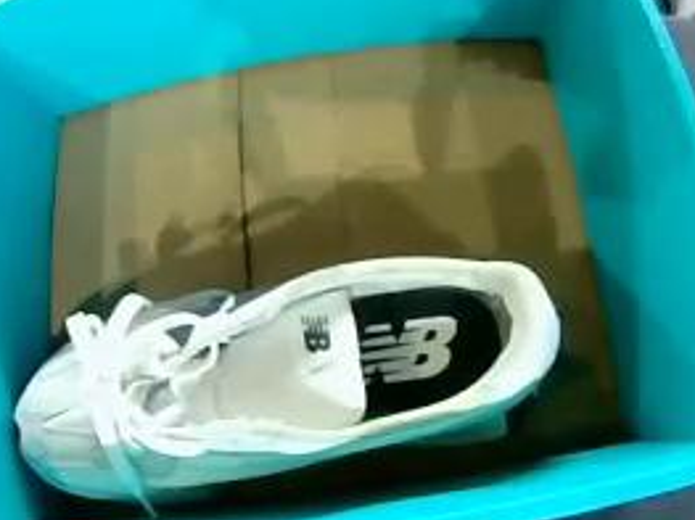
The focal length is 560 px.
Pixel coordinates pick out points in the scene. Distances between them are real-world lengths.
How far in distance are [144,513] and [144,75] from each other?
11.16 inches

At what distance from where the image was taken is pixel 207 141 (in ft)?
1.187

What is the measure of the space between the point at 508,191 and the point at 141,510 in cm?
29.5

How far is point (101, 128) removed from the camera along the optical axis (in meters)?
0.374

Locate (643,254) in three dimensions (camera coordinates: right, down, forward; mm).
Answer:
(148, -8, 255)

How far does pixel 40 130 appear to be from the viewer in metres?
0.352

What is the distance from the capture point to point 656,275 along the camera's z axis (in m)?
0.242

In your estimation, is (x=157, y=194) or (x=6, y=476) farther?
(x=157, y=194)

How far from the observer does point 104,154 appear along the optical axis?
1.205 ft

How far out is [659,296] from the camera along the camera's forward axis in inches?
9.54

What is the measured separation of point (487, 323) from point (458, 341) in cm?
1.7

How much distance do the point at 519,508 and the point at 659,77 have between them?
19.9 centimetres

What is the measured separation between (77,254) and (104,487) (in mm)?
165

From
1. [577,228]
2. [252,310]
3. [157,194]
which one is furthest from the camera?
[157,194]

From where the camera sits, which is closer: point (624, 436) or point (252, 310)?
point (252, 310)

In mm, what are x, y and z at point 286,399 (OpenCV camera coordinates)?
(-26, 57, 225)

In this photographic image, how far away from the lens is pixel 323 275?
0.236 m

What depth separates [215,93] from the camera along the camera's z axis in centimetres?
37.2

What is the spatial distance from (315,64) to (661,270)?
260 millimetres

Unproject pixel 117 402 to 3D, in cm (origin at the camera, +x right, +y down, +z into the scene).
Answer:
(-10.4, 5.8, 22.8)

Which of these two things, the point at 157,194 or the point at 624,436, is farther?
the point at 157,194

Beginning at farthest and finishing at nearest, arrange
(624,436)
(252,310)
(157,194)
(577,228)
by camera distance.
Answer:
(157,194)
(577,228)
(624,436)
(252,310)

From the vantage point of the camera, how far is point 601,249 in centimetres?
30.8
